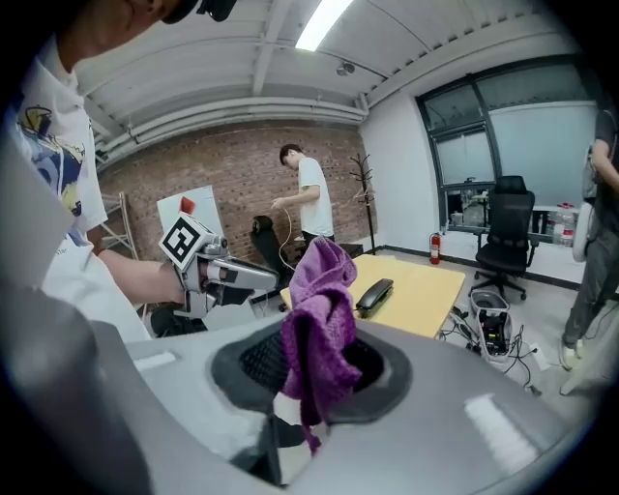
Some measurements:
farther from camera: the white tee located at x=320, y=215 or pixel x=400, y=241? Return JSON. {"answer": "pixel x=400, y=241"}
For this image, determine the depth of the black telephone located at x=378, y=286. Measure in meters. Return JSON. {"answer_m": 0.45}
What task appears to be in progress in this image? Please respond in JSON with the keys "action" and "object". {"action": "holding up with a gripper", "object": "purple cloth"}
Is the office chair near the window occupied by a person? No, the office chair near the window is empty.
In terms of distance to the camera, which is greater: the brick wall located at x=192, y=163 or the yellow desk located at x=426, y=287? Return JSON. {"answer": "brick wall"}
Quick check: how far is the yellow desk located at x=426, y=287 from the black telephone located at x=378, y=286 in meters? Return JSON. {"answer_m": 0.22}
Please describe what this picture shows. A fisheye view from a gripper shows a purple cloth held in front of a light yellow table in a room with a brick wall, several people, an office chair and a fire extinguisher.
